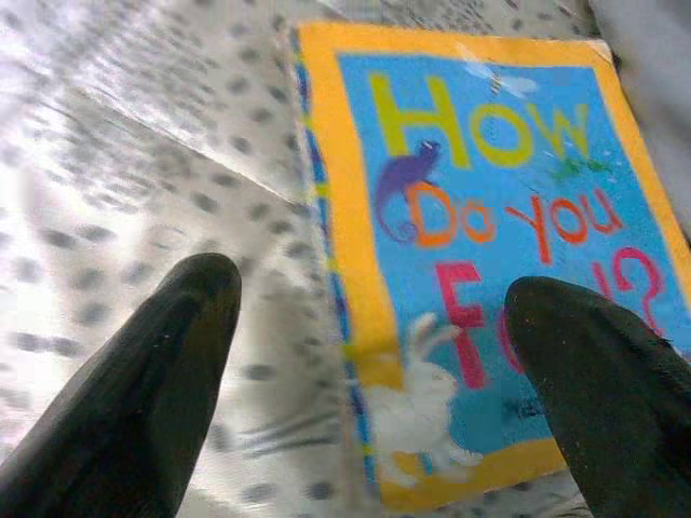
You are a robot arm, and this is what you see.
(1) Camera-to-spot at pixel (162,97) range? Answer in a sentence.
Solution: The spot at pixel (162,97) lies at roughly 0.153 meters from the camera.
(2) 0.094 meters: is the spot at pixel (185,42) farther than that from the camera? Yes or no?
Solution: yes
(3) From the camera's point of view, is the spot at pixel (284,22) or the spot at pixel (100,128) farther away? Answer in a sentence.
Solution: Looking at the spot at pixel (100,128) and the spot at pixel (284,22), the one further back is the spot at pixel (284,22).
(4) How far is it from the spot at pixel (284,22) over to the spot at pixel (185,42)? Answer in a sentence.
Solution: The spot at pixel (284,22) and the spot at pixel (185,42) sit about 0.039 meters from each other.
